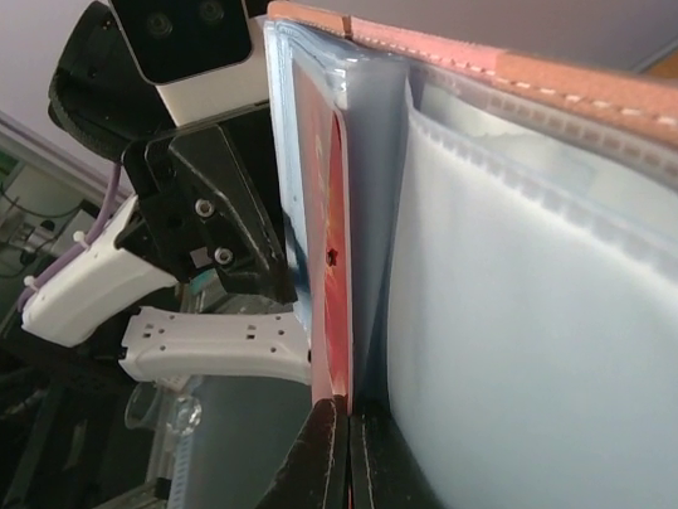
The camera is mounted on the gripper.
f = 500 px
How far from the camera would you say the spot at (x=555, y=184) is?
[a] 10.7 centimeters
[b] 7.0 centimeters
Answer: [b] 7.0 centimeters
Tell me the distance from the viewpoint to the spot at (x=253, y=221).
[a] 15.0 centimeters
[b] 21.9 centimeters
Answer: [a] 15.0 centimeters
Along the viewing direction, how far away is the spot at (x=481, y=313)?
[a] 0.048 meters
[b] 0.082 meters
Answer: [b] 0.082 meters
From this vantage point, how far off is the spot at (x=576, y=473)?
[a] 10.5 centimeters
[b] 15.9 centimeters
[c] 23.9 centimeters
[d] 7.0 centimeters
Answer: [d] 7.0 centimeters
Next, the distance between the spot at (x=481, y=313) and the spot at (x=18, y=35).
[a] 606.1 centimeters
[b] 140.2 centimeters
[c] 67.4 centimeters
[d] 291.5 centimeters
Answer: [c] 67.4 centimeters
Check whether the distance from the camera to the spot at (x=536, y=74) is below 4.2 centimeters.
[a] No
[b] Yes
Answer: [a] No
